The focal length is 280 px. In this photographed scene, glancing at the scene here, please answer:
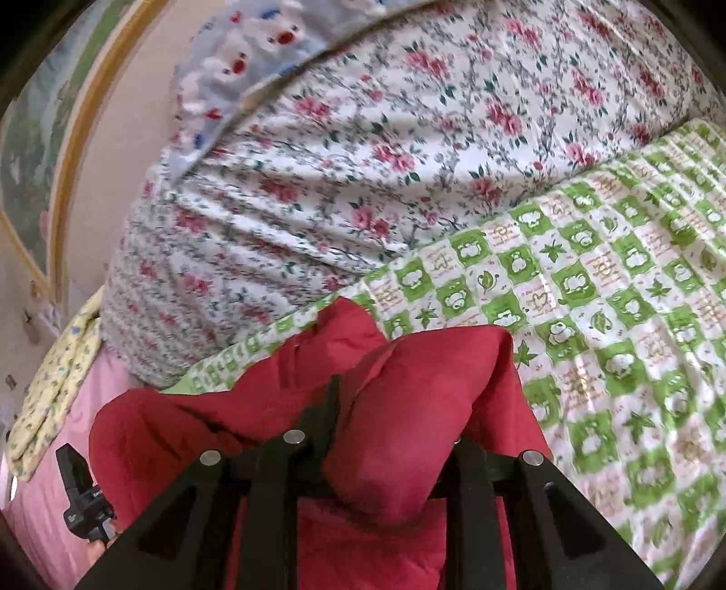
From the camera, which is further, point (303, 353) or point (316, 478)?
point (303, 353)

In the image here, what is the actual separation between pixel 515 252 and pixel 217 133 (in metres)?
0.39

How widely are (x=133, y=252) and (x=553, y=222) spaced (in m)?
0.63

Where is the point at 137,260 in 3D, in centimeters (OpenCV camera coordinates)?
(-40.2, -8.7, 36.0)

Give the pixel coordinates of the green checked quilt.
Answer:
(612,290)

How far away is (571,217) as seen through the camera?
24.3 cm

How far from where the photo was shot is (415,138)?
276 mm

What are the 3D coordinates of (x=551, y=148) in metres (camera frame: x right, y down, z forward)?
(0.228, -0.201, 0.246)

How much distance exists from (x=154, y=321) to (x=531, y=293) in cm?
63.8

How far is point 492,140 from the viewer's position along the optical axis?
26.3 cm

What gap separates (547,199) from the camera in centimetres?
26.7

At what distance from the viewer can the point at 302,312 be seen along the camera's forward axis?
1.331ft

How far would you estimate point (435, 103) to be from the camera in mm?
249

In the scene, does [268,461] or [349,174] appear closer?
[268,461]

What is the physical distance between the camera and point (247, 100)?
24.8cm

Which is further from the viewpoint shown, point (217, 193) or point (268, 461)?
point (217, 193)

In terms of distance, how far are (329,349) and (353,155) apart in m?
0.22

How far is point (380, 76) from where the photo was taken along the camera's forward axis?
9.41 inches
